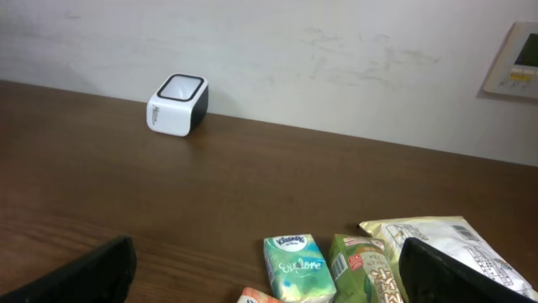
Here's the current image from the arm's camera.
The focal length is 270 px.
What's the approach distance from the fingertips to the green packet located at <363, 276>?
Approx. 9.9 cm.
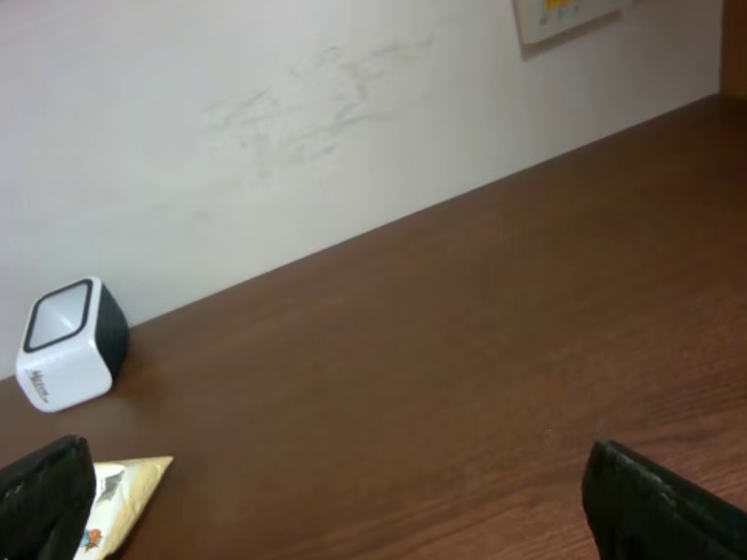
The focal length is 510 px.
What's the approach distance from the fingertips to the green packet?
Approx. 17.1 cm.
